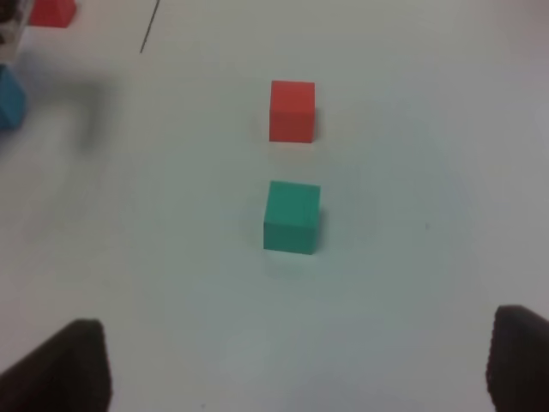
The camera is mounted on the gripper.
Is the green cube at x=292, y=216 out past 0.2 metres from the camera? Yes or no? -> yes
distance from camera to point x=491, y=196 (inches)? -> approx. 18.3 inches
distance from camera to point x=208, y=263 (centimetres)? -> approx. 40.7 centimetres
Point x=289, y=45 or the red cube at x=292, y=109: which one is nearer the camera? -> the red cube at x=292, y=109
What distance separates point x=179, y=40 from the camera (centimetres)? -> approx. 58.2 centimetres
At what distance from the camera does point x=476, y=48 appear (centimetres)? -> approx. 60.0 centimetres
